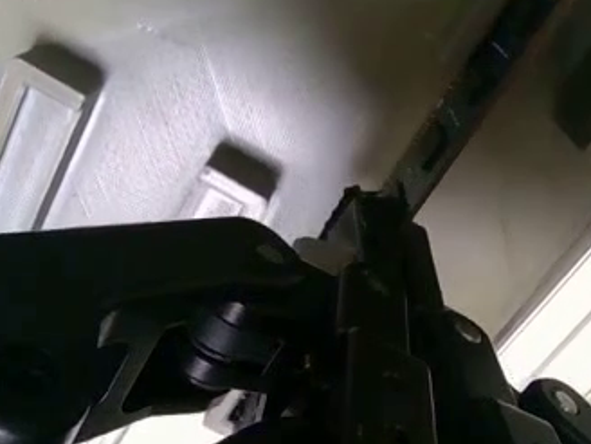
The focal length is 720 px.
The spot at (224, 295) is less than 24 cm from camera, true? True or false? True
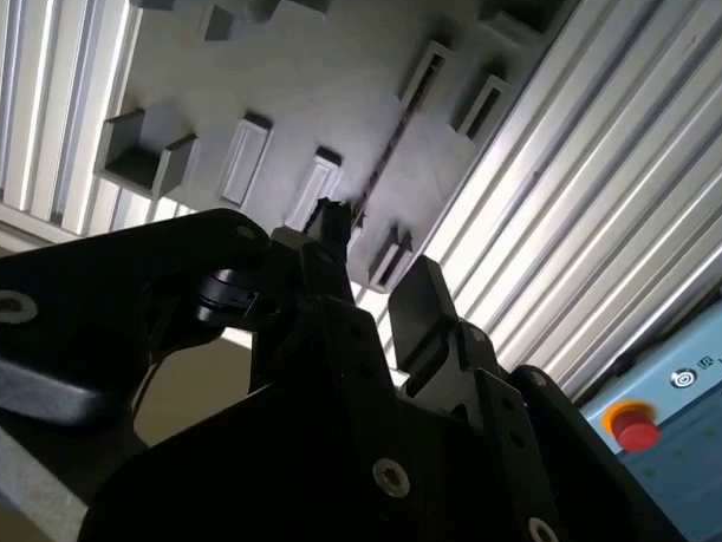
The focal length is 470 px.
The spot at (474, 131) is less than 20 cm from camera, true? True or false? False
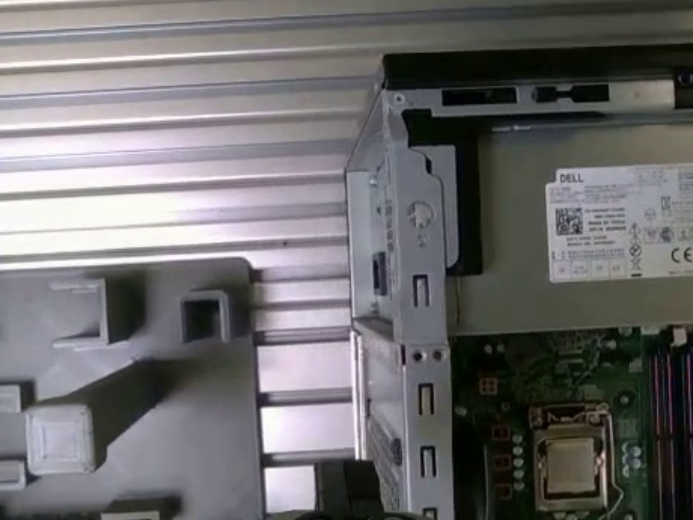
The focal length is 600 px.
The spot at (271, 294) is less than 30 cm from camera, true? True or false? False
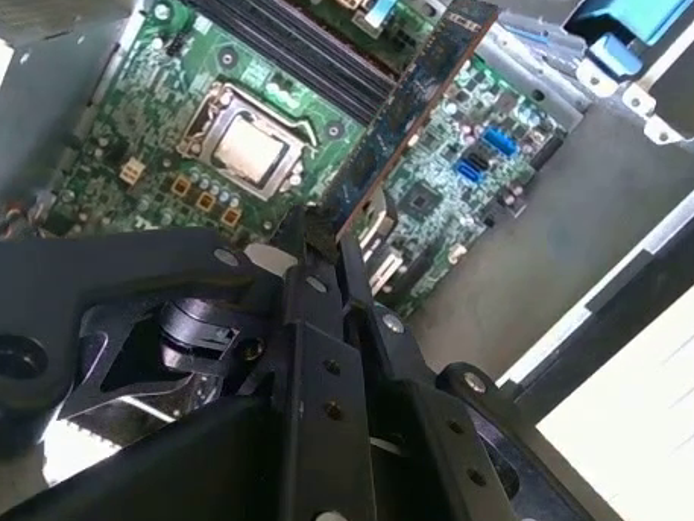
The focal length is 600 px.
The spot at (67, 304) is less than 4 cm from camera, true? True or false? False
